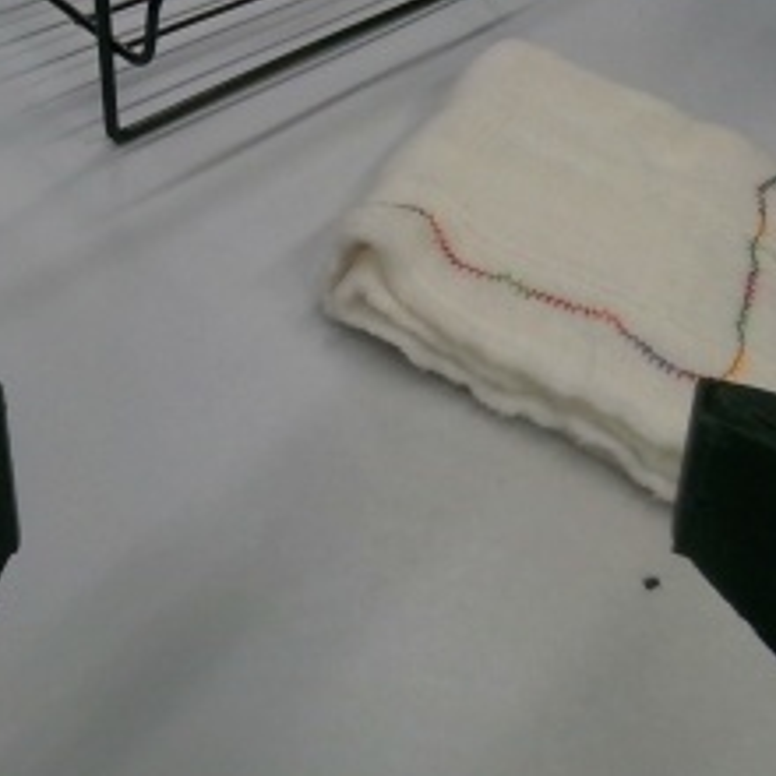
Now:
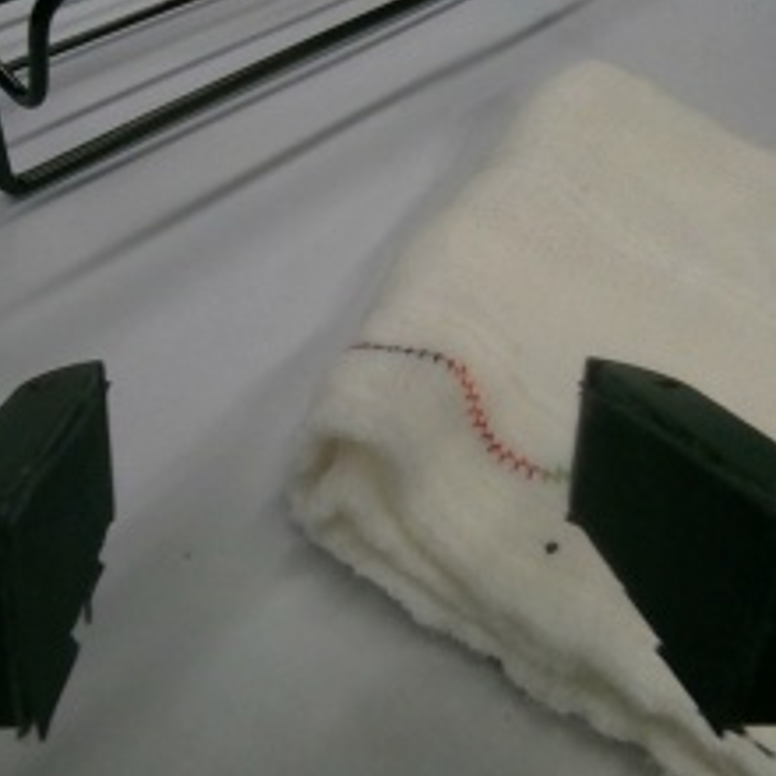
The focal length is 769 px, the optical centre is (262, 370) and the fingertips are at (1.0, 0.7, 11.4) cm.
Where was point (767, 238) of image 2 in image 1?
[640, 143]
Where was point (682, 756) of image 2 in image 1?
[589, 427]
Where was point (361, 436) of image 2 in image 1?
[368, 241]
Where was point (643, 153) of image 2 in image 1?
[549, 95]
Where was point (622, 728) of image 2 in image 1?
[551, 419]
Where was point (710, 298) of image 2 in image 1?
[600, 177]
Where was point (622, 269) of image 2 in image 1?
[537, 162]
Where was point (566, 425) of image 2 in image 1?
[501, 248]
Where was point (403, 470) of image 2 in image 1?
[396, 266]
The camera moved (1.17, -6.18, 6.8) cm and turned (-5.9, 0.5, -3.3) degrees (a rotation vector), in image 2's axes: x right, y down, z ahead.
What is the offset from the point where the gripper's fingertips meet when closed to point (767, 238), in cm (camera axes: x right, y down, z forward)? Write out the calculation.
In image 1: (640, 143)
Lens distortion: small
Without the rotation = (640, 143) rotated by (5.9, -0.5, 3.3) degrees = (660, 78)
Shift in y = 78 - 238 = -160 px
Pixels from centre = 78 - 370 = -292 px
Depth = (focal length × move down - pixels from centre × move ahead) / shift = (769 × (-6.18) - (-292) × 6.8) / (-160) = (-4752.42 - (-1985.6)) / (-160) = -2766.82 / (-160) = 17.3 cm
Right of the camera = (x - centre x) × depth / focal length = (767 - 262) × 17.3 / 769 = 11.4 cm
Down from the camera = (y - centre y) × depth / focal length = (238 - 370) × 17.3 / 769 = -3.0 cm
From the fingertips = (right, down, depth) - fingertips = (11.4, -3.0, 17.3) - (1.0, 0.7, 11.4) = (10.4, -3.7, 5.9) cm
Between the fingers? no
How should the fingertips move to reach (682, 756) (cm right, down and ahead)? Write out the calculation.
In image 1: (589, 427)
Lens distortion: small
Without the rotation = (589, 427) rotated by (5.9, -0.5, 3.3) degrees = (578, 366)
Shift in y = 366 - 756 = -390 px
Pixels from centre = 366 - 370 = -4 px
Depth = (focal length × move down - pixels from centre × move ahead) / shift = (769 × (-6.18) - (-4) × 6.8) / (-390) = (-4752.42 - (-27.2)) / (-390) = -4725.22 / (-390) = 12.1 cm
Right of the camera = (x - centre x) × depth / focal length = (682 - 262) × 12.1 / 769 = 6.6 cm
Down from the camera = (y - centre y) × depth / focal length = (756 - 370) × 12.1 / 769 = 6.1 cm
From the fingertips = (right, down, depth) - fingertips = (6.6, 6.1, 12.1) - (1.0, 0.7, 11.4) = (5.6, 5.4, 0.7) cm
Between the fingers? no
